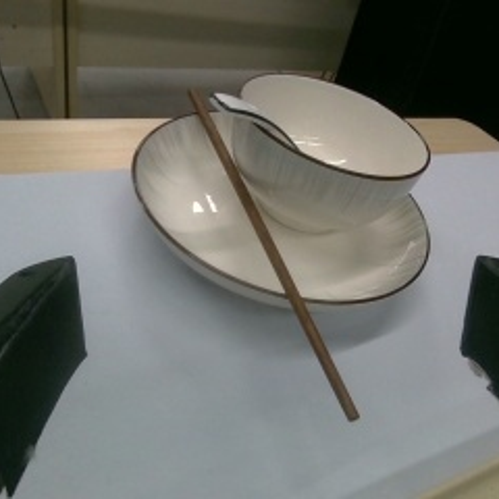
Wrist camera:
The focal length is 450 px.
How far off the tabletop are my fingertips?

I'd estimate 10.0 cm.

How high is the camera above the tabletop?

The camera is at 18.0 cm.

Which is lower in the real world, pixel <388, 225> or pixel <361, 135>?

It's pixel <388, 225>.

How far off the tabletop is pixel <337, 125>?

It's 5.2 cm up.

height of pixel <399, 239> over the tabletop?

It's 2.0 cm up.

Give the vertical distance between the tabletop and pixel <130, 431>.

Its height is 0.0 cm.

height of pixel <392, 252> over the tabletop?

It's 1.5 cm up.

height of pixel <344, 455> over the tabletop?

Its height is 0.0 cm.

